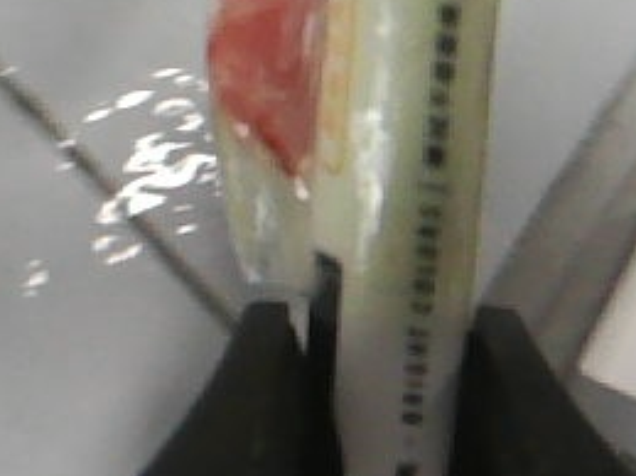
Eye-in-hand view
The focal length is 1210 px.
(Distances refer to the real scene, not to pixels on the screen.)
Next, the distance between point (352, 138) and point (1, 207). I get 8.7cm.
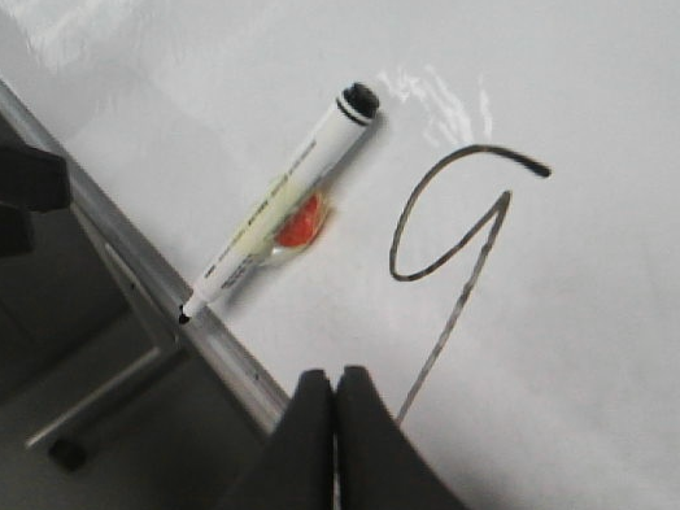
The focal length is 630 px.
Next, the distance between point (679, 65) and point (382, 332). I get 13.4cm.
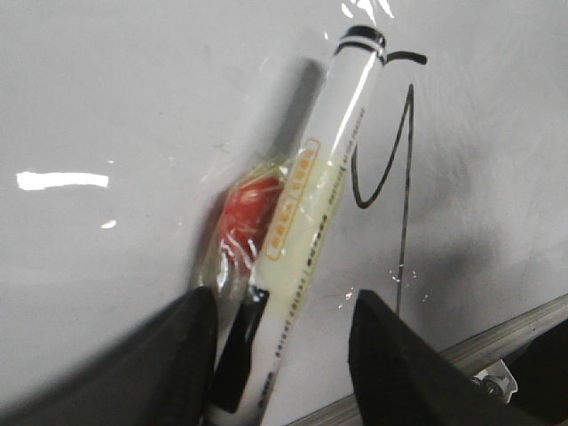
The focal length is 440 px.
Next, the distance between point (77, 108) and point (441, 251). I get 18.0cm.
